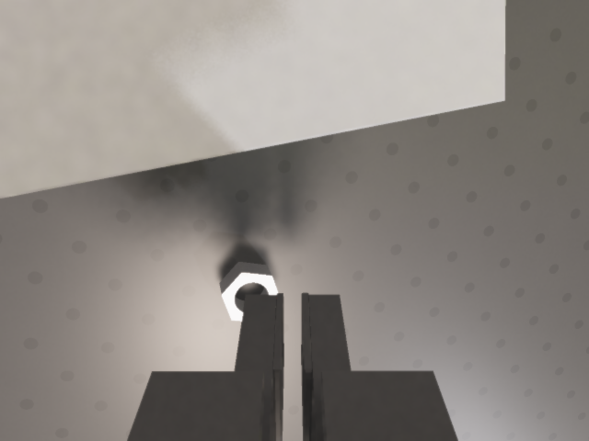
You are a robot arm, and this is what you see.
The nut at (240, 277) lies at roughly 11.9 centimetres from the camera.
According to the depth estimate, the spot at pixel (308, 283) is 13.2 centimetres from the camera.
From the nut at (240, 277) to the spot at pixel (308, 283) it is 2.1 centimetres.
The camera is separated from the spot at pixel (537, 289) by 15.0 centimetres.
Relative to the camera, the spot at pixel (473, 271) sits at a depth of 14.3 centimetres.
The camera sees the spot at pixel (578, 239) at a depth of 14.7 centimetres.
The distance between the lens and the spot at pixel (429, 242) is 13.6 centimetres.
